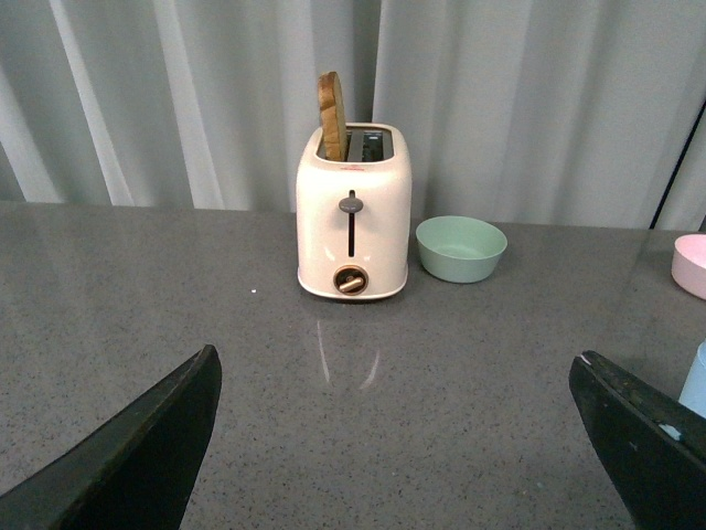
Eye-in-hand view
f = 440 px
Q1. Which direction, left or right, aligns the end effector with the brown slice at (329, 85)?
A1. left

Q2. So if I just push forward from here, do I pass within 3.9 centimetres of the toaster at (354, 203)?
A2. no

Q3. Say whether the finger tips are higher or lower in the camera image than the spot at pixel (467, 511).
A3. higher

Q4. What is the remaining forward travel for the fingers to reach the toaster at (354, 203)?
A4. 34 centimetres

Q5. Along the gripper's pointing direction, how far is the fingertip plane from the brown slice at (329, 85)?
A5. 45 centimetres

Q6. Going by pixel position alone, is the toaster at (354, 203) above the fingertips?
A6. yes

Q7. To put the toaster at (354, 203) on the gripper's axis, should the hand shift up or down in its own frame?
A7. down

